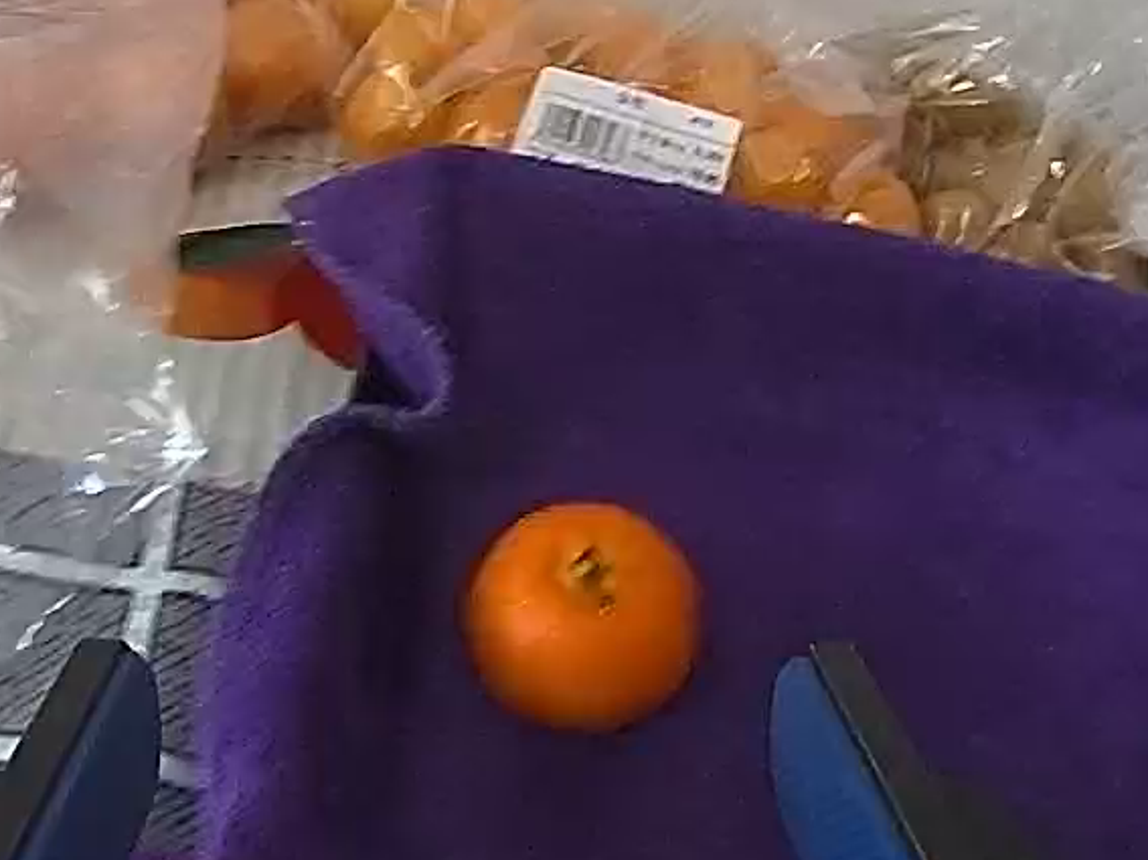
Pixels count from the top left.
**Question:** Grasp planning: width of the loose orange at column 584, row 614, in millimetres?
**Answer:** Around 42 millimetres across.

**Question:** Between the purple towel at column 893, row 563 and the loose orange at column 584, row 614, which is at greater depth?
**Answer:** It's the purple towel.

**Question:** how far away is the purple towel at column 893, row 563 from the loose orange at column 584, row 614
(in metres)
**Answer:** About 0.094 metres, straight-line.

